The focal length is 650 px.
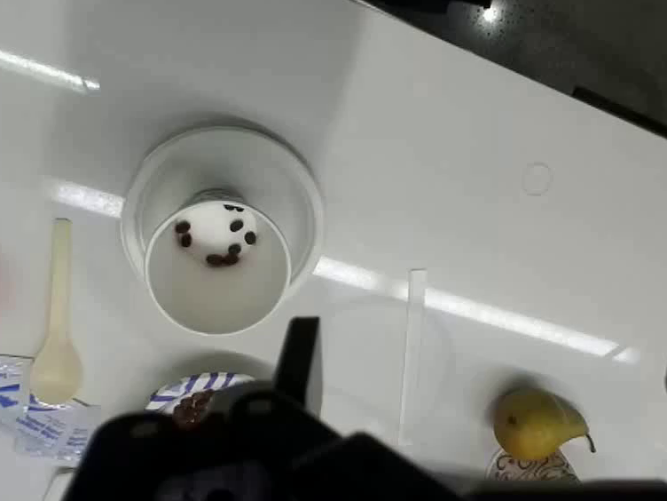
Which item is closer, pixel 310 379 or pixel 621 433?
pixel 310 379

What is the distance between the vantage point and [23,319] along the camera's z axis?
503 millimetres

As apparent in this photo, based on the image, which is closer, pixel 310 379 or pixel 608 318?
pixel 310 379

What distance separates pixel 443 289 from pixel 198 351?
212 mm

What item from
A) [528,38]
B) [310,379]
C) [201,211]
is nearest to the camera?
[310,379]

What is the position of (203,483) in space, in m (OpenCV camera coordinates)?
(-0.022, 0.040, 0.112)

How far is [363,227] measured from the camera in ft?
1.74

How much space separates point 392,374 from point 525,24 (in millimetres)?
1024

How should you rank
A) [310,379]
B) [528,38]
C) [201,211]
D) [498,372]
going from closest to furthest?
[310,379]
[201,211]
[498,372]
[528,38]

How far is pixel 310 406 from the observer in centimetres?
13.4

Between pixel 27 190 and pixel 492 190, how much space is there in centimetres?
35.5

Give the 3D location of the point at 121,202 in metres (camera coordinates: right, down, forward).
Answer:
(-0.154, -0.035, 0.489)

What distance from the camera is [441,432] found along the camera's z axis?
60.6cm

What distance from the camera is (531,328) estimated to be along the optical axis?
59.0 centimetres

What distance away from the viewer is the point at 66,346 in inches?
20.14

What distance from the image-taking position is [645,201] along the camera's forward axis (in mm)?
571

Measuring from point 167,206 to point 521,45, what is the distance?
1103mm

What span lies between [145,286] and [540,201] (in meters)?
0.33

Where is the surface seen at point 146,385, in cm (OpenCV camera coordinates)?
(-15.1, 10.9, 53.8)

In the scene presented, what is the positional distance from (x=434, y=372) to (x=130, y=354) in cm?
26.0

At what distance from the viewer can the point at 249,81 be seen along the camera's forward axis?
1.568ft

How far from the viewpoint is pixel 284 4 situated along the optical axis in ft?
1.53

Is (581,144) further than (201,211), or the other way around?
(581,144)
